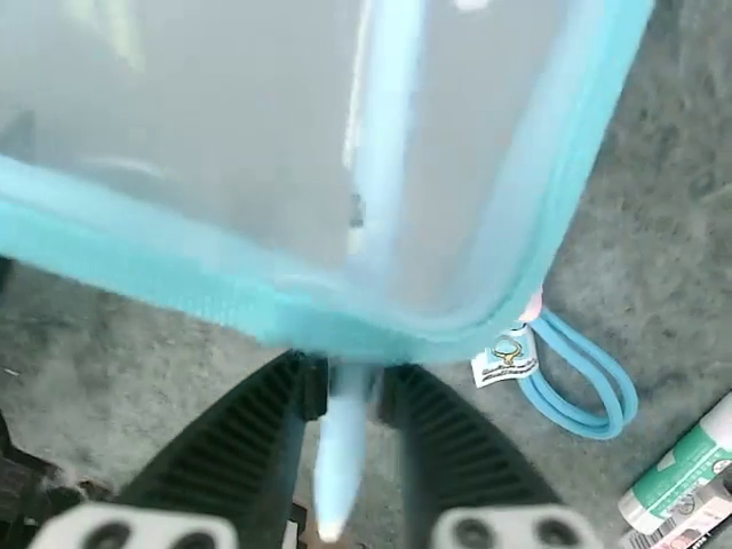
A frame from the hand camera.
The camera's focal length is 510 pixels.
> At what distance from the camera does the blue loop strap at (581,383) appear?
234 millimeters
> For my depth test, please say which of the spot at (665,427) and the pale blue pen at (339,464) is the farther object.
the spot at (665,427)
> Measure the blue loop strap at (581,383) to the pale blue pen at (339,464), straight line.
138 millimeters
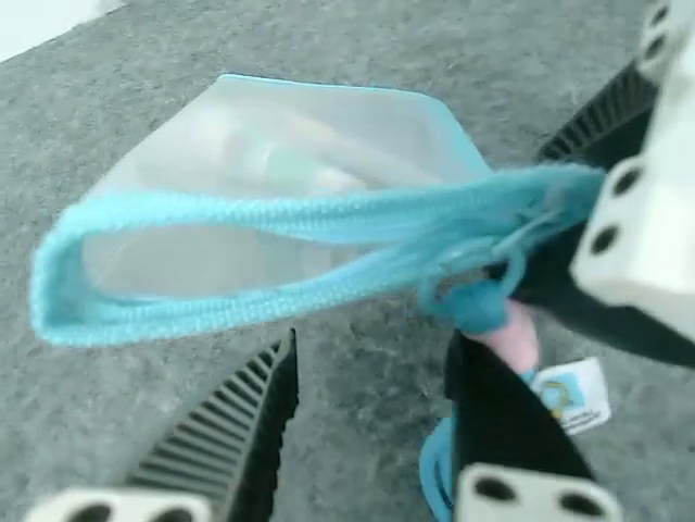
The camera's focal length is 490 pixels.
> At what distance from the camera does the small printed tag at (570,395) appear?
179 millimeters
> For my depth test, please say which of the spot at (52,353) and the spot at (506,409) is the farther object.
the spot at (52,353)
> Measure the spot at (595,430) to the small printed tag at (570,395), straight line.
14 millimeters
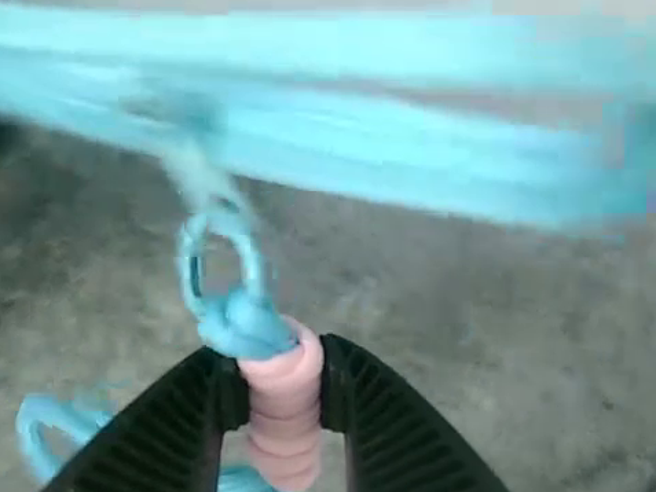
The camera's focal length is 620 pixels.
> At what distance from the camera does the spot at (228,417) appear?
116 millimeters
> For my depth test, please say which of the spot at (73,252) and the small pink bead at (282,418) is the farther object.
the spot at (73,252)
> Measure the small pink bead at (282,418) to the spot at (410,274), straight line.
126 millimeters
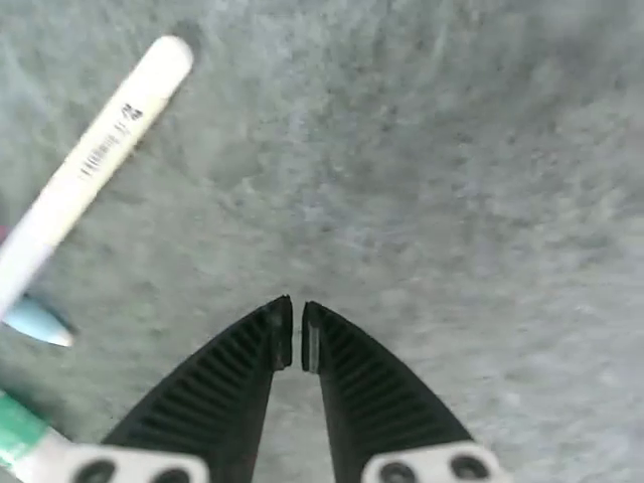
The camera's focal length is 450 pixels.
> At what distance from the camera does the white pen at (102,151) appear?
144 millimeters
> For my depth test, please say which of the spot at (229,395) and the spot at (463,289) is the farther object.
the spot at (463,289)
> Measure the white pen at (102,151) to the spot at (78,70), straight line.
25 millimeters
